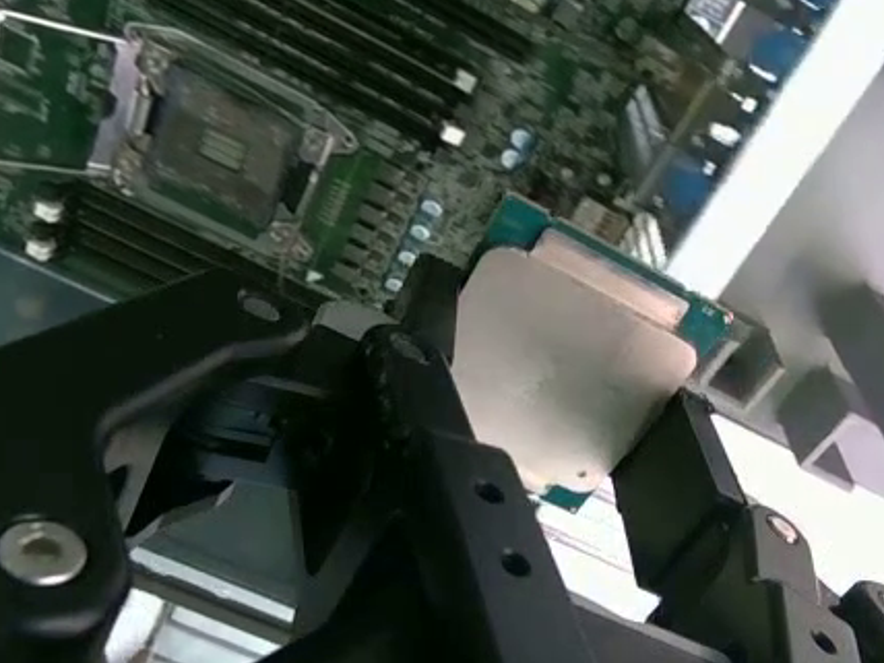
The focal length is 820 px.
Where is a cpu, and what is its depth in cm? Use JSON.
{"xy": [575, 379], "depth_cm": 14.5}
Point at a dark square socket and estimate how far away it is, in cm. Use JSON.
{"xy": [213, 127], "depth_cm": 34.9}
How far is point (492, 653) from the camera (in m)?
0.07
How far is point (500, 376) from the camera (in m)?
0.14
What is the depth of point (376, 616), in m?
0.08
